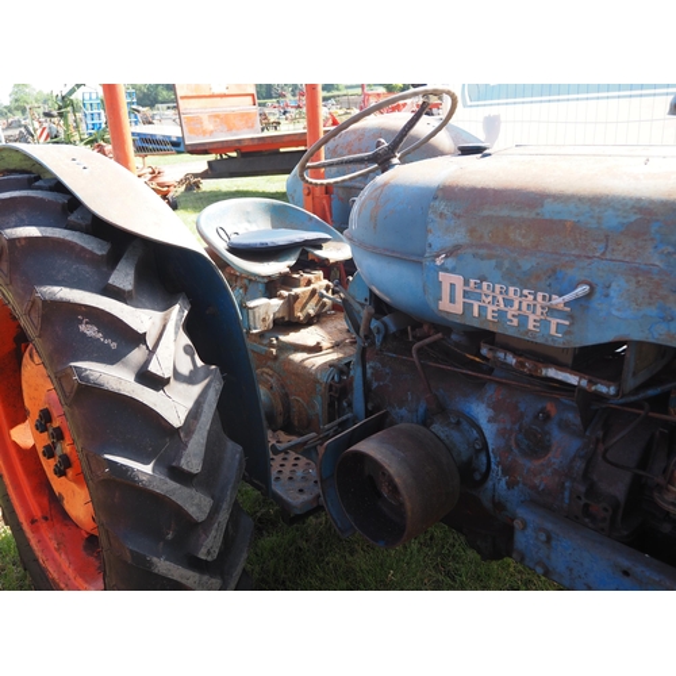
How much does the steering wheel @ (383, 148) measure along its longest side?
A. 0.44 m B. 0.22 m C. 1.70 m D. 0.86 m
A.
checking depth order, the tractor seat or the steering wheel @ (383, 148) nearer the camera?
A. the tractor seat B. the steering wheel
B.
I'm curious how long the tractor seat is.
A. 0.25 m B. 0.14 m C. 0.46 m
C.
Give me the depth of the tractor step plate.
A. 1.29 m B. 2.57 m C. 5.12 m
B.
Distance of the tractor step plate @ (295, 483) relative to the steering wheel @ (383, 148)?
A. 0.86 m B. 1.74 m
A.
